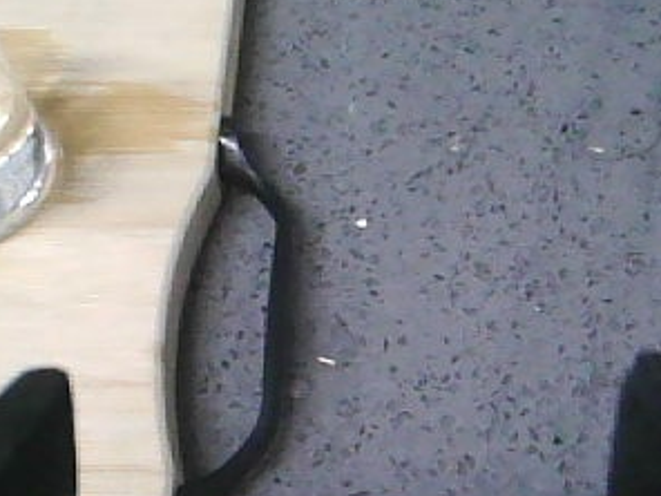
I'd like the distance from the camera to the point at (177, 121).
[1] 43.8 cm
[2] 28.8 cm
2
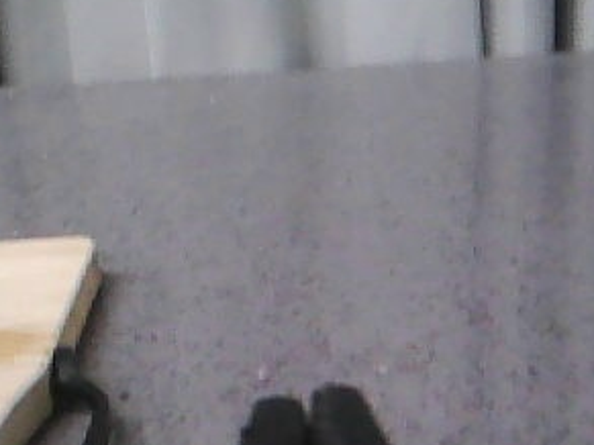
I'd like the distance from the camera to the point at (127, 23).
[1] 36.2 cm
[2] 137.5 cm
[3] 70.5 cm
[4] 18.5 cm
3
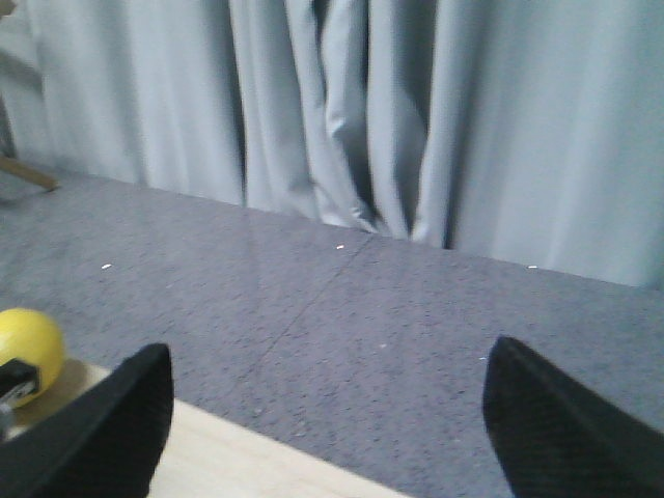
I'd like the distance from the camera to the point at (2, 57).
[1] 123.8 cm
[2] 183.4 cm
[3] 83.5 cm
3
